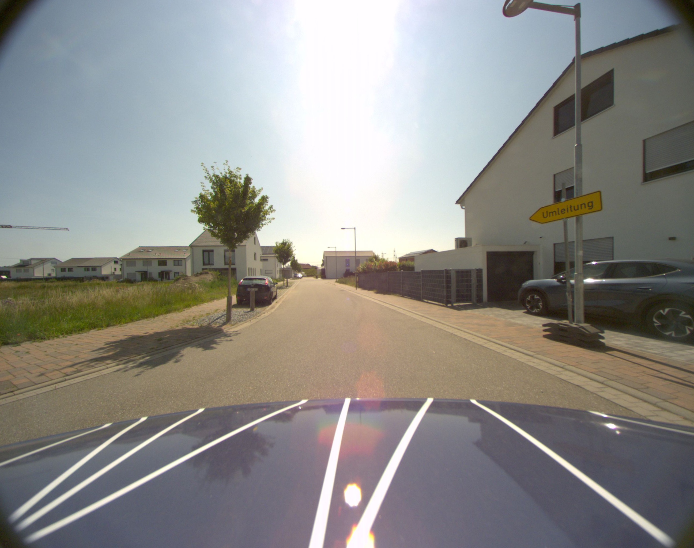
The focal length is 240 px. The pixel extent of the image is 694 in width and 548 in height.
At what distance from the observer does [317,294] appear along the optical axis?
19052mm

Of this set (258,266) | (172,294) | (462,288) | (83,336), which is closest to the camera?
(83,336)

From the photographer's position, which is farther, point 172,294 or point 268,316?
point 172,294

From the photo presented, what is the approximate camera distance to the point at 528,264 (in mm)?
10692

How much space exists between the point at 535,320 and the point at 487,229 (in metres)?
7.93

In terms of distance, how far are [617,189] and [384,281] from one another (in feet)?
39.1

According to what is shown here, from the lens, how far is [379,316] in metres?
8.95

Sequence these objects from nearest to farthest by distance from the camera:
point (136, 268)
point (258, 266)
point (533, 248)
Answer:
point (533, 248)
point (258, 266)
point (136, 268)

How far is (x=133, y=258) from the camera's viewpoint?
57038 millimetres

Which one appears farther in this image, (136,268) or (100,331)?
(136,268)

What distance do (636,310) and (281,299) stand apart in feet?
50.6

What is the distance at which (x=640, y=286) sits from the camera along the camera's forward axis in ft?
16.3

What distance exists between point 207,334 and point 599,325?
10.8 m

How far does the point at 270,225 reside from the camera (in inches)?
389

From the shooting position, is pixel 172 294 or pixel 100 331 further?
pixel 172 294

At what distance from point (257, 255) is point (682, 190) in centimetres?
4575

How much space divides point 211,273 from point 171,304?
21095mm

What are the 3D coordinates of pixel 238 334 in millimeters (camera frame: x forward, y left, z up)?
(7283, 3275, -1714)

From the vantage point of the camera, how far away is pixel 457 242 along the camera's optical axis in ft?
46.0

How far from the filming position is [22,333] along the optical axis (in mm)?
6059

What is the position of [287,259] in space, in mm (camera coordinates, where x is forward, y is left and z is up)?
(28093, 7021, 1932)

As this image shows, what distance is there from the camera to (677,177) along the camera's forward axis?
269 inches

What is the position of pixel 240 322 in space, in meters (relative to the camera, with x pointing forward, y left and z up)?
(8.56, 3.80, -1.60)
